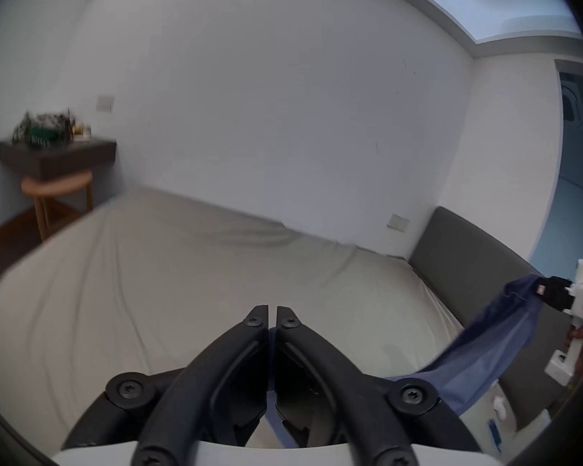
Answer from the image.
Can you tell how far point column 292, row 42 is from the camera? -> 76.9 cm
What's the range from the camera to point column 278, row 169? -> 109.8 cm
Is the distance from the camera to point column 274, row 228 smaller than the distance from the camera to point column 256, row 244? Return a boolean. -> false
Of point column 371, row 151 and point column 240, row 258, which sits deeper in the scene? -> point column 371, row 151
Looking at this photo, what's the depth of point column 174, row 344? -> 39.8 cm
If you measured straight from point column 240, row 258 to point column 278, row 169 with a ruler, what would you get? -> 55.9 cm
